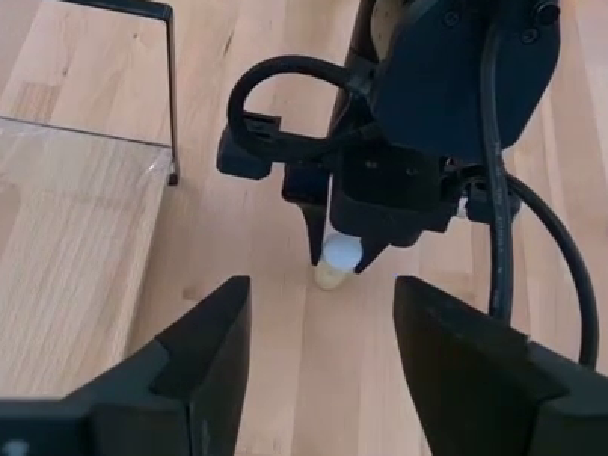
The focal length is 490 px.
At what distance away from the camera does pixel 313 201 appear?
0.301 meters

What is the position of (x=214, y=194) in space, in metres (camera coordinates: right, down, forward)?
(-0.075, -0.029, 0.407)

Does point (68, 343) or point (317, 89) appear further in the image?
point (317, 89)

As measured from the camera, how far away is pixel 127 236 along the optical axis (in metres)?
0.333

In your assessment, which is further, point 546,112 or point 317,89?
point 546,112

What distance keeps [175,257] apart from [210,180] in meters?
0.074

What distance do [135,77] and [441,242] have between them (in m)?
0.310

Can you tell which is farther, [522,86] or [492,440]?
[522,86]

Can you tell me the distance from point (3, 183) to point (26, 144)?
0.035 m

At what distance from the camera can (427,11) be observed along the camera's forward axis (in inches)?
6.55

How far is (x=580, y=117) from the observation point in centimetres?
51.7

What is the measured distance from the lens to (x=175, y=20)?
0.469 metres

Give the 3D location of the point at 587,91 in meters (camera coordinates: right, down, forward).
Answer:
(0.299, -0.145, 0.534)

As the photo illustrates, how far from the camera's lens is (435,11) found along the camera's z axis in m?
0.167

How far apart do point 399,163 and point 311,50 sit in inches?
11.19

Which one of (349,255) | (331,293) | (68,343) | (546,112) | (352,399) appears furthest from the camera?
(546,112)

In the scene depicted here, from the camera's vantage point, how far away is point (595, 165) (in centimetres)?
49.6

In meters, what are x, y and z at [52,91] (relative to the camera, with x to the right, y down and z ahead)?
(-0.223, -0.121, 0.414)

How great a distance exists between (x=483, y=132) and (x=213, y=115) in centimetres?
30.1

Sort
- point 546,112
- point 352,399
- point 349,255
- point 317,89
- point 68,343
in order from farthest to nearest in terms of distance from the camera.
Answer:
point 546,112 → point 317,89 → point 352,399 → point 349,255 → point 68,343

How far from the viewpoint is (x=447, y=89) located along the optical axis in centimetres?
18.2

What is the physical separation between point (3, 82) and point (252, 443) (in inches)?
14.42

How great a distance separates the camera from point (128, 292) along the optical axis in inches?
12.56
